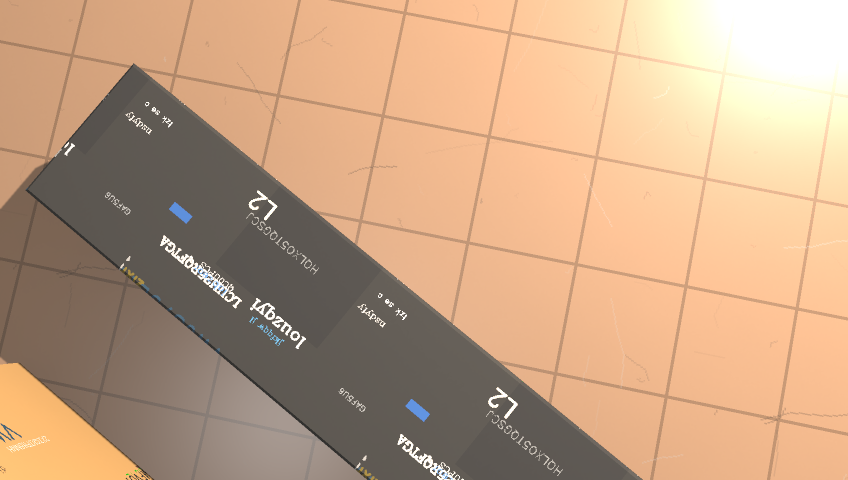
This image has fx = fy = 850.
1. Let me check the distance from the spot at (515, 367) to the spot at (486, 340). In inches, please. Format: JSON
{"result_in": 0.5}
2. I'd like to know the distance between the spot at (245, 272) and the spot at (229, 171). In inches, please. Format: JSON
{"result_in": 1.1}
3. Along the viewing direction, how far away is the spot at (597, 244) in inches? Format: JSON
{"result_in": 10.1}
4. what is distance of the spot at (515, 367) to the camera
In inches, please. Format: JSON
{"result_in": 10.0}
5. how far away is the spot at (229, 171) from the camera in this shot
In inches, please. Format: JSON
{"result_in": 8.8}
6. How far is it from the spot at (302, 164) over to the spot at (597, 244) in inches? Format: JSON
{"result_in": 3.6}
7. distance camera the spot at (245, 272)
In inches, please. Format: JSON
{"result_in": 8.7}
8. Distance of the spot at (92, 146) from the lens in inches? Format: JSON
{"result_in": 8.9}
